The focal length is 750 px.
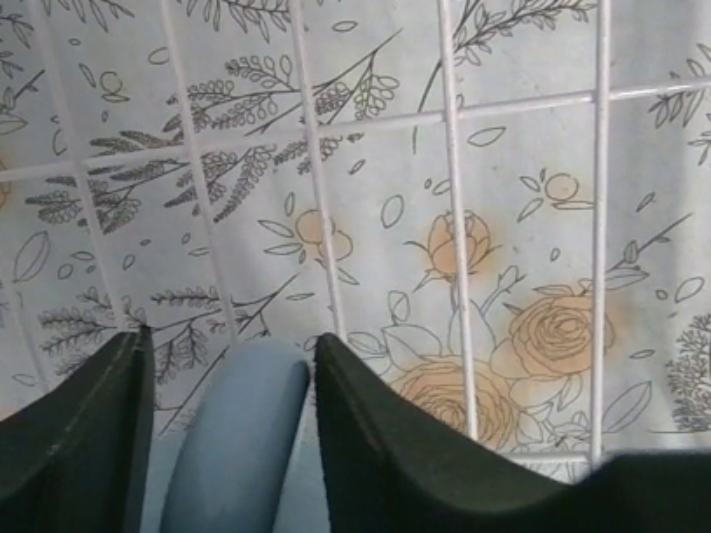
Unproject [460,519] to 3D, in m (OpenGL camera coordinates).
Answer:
(0.007, -0.016, -0.050)

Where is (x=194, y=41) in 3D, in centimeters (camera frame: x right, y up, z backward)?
(-4.1, 5.8, -18.6)

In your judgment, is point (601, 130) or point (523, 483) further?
point (601, 130)

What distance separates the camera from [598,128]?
19.2 centimetres

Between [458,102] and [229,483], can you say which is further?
[458,102]

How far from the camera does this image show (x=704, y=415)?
0.23m

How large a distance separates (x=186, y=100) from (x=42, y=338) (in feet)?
0.32

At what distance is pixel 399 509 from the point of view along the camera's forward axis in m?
0.07

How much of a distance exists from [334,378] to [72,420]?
0.04 metres

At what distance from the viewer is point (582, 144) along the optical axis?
194 millimetres

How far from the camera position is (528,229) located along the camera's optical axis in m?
0.20

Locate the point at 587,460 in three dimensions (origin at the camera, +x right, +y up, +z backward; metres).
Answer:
(0.068, -0.058, -0.238)

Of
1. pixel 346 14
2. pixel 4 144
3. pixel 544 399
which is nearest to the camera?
pixel 346 14

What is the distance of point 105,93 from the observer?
19.4cm

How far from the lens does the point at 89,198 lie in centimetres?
20.9

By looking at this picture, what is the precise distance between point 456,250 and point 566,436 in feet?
0.23

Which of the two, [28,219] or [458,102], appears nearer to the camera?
[458,102]

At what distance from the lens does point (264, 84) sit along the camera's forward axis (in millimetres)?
191

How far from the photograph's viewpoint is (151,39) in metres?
0.19

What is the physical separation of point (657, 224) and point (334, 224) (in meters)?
0.08

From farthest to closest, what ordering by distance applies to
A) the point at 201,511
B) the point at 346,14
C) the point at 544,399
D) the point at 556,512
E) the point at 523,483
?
1. the point at 544,399
2. the point at 346,14
3. the point at 201,511
4. the point at 523,483
5. the point at 556,512

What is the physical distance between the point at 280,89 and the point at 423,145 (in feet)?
0.13

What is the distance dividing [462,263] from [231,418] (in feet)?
0.37
